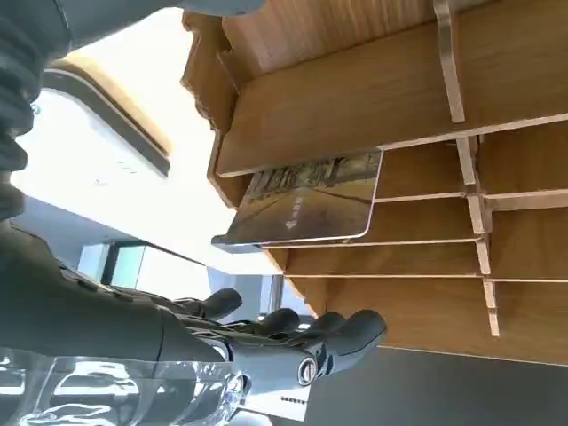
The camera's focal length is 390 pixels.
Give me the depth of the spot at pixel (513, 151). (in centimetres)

About 13.7 cm from the camera.

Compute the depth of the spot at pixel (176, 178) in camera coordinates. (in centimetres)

Roughly 37.0 cm.

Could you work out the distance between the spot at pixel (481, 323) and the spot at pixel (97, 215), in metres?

Roughly 0.479 m.

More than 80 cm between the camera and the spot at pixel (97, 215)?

no

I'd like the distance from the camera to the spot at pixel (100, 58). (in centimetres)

Depth: 22.8 cm.

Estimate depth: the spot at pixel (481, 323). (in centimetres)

It's about 20.3 cm away.

